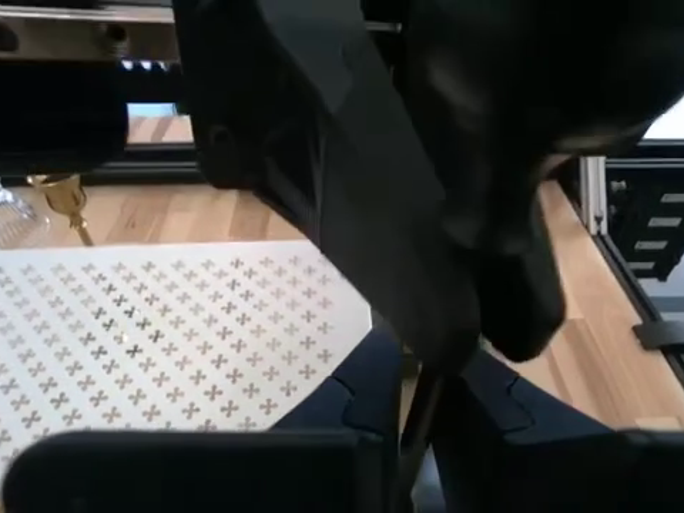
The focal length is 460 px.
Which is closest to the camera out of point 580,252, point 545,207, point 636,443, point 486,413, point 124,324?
point 636,443

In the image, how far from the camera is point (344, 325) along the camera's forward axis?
0.231 metres

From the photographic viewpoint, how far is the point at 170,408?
20.2 centimetres

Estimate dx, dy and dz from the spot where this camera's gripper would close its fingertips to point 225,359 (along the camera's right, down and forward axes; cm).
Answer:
(-7.0, 2.8, 10.9)

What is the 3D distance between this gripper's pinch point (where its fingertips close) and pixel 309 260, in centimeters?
16.2

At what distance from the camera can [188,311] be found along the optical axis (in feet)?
0.788

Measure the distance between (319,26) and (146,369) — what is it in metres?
0.188

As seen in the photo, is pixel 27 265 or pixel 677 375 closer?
pixel 27 265

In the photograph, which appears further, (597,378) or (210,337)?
(597,378)

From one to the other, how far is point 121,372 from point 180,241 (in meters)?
0.328

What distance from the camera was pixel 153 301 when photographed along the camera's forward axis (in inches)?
9.70

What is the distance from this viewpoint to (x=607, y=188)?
0.612m

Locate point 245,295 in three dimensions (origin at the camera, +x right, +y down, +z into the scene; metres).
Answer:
(-0.050, 0.021, 0.246)

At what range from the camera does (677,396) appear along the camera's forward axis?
362 millimetres

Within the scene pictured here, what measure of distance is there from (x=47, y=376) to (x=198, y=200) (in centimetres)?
38.9

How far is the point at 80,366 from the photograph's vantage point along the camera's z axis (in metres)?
0.225

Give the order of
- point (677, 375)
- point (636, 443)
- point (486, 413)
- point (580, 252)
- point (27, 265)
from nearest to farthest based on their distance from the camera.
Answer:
point (636, 443), point (486, 413), point (27, 265), point (677, 375), point (580, 252)

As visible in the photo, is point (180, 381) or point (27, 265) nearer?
point (180, 381)

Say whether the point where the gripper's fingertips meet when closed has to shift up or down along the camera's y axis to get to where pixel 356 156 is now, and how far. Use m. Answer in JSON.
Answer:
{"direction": "up", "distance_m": 0.036}

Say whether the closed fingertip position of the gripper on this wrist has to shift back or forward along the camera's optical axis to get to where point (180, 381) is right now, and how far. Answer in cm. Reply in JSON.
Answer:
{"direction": "forward", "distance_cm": 10.3}

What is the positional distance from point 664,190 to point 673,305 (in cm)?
119.5

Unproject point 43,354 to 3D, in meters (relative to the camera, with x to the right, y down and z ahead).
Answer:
(-0.145, 0.048, 0.231)

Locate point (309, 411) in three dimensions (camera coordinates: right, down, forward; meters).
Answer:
(-0.004, 0.021, 0.064)

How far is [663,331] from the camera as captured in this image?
404mm

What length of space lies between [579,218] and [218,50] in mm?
543

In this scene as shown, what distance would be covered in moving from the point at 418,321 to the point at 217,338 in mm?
173

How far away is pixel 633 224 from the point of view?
637mm
